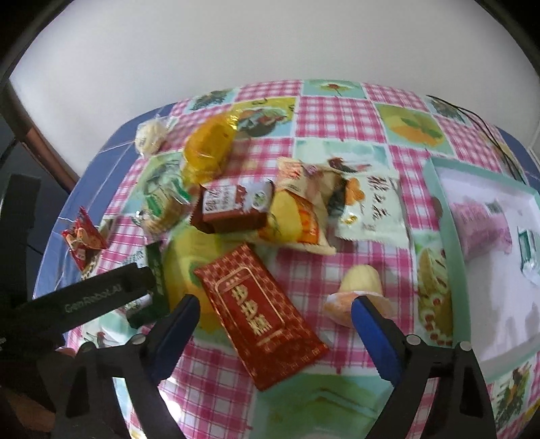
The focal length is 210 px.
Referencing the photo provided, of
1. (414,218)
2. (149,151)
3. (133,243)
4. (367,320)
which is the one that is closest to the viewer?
(367,320)

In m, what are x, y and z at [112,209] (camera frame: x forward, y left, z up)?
(0.254, 0.254, 0.045)

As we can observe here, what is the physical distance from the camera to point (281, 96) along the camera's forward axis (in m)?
0.298

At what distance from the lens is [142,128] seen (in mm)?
261

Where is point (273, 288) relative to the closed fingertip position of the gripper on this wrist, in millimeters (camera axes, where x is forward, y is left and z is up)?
(24, 1, -1)

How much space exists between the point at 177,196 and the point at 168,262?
7.2 centimetres

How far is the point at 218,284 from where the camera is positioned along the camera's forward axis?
6.27 inches

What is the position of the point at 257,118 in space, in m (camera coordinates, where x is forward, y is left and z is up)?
(0.276, 0.024, 0.181)

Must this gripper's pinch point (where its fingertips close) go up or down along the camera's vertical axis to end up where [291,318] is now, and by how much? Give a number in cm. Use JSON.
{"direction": "down", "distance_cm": 2.2}

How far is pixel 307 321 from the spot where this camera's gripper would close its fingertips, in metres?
0.041

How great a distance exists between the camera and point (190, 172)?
209 millimetres

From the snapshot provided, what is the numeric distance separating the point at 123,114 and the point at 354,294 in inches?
29.76

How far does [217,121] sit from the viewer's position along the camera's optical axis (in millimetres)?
218

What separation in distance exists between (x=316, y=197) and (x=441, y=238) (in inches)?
5.20

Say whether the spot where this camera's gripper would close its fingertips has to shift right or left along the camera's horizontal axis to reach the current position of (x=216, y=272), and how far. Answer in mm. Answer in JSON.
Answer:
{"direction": "left", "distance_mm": 48}

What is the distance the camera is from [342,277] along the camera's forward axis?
159 mm

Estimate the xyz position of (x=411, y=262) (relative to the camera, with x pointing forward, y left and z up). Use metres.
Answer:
(0.152, -0.120, -0.021)

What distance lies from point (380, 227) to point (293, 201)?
7.6cm

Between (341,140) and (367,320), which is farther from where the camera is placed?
(341,140)

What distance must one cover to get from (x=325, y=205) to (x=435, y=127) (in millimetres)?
262

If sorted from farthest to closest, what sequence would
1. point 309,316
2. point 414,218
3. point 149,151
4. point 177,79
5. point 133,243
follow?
point 177,79 > point 149,151 > point 133,243 > point 414,218 > point 309,316

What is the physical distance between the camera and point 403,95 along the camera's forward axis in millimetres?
269

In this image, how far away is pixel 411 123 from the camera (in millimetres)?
227

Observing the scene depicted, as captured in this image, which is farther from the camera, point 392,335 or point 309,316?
point 309,316

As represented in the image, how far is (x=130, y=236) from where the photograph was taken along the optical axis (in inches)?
8.61

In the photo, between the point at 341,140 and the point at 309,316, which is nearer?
the point at 309,316

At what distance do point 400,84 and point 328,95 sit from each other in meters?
0.182
